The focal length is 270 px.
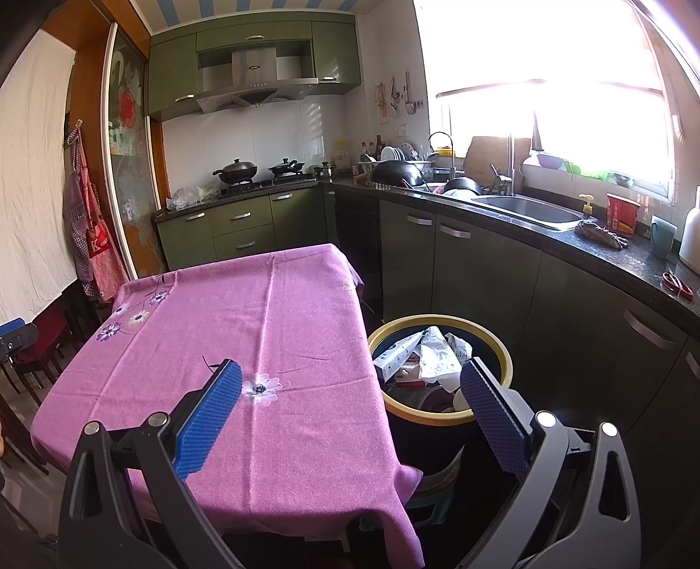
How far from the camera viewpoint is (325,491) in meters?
0.174

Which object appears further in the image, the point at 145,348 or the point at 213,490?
the point at 145,348

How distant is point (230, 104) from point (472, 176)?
1.956 meters

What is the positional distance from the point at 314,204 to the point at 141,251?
1.275 m

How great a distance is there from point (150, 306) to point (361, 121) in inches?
82.51

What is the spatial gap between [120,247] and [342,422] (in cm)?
149.7

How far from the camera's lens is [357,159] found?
2176 mm

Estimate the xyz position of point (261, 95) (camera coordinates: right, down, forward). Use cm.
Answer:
(-67.6, -152.8, 163.7)

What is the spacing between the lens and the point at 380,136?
1.821 meters

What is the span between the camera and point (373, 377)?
0.963ft

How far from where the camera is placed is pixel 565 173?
71.2cm

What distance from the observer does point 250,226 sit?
1837 millimetres

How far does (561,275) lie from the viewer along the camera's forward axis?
41.6 cm

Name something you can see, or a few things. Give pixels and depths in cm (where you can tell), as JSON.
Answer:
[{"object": "sink", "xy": [533, 210], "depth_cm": 78.1}, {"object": "red cup", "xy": [621, 215]}, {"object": "black counter", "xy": [568, 244], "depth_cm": 39.5}]

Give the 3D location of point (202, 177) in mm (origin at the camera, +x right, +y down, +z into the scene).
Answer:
(-1246, -962, 1933)

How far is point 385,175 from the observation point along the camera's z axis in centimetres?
121.4

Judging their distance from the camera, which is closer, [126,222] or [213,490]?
[213,490]

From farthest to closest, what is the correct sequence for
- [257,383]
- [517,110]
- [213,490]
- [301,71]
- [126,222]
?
1. [301,71]
2. [126,222]
3. [517,110]
4. [257,383]
5. [213,490]
